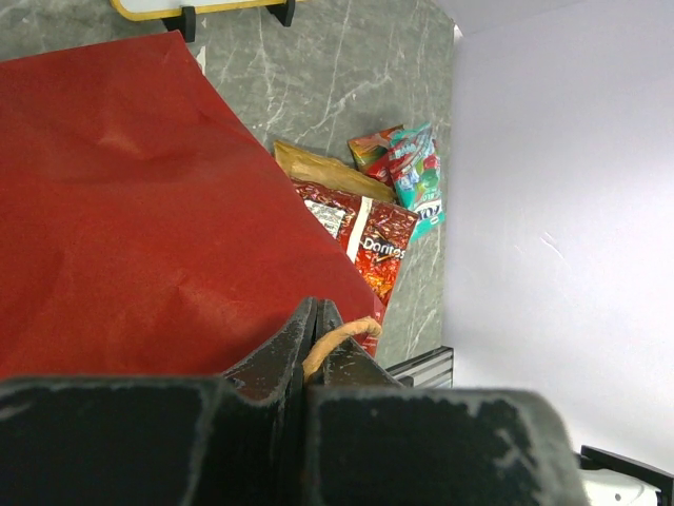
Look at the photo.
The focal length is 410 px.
The depth of the point at x=524, y=412 is 3 centimeters.
The segment joining the point at x=322, y=47 and the point at x=524, y=412 has a length of 62 centimeters.
The 3D distance between the point at x=560, y=187 and the point at x=362, y=83 comes to 44 centimeters.
